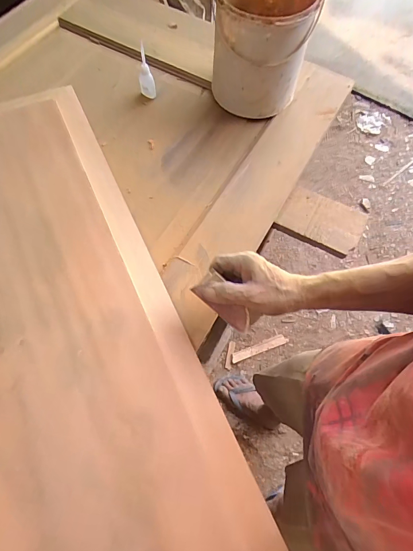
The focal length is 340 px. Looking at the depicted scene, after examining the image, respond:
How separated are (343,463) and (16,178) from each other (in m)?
0.62

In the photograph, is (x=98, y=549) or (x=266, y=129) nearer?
(x=98, y=549)

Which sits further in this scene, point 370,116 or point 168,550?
point 370,116

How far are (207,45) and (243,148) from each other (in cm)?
33.6

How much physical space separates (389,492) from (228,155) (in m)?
0.58

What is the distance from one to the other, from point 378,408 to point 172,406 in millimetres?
245

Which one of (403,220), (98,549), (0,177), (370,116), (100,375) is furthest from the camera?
(370,116)

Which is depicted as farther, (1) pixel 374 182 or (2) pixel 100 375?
(1) pixel 374 182

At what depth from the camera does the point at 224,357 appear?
1.26 m

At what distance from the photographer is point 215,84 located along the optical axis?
67.4cm

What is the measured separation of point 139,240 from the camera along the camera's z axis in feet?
1.82

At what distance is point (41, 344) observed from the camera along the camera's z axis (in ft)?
1.53

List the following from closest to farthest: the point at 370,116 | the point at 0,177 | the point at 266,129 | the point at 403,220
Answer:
the point at 0,177
the point at 266,129
the point at 403,220
the point at 370,116

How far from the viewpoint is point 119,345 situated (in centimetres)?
47.4

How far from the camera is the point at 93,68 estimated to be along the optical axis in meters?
0.73

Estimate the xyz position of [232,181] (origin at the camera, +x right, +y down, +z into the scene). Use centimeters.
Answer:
(4.7, -17.2, 61.5)

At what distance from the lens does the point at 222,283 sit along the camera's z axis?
433mm

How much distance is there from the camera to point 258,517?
0.40 meters

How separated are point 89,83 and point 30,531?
772 mm

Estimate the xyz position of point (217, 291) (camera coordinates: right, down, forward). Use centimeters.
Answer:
(1.4, 2.1, 43.0)

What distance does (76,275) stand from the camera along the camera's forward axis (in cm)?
51.2

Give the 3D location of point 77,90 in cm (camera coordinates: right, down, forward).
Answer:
(-27.3, -39.1, 71.6)

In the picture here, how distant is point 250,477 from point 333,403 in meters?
0.14
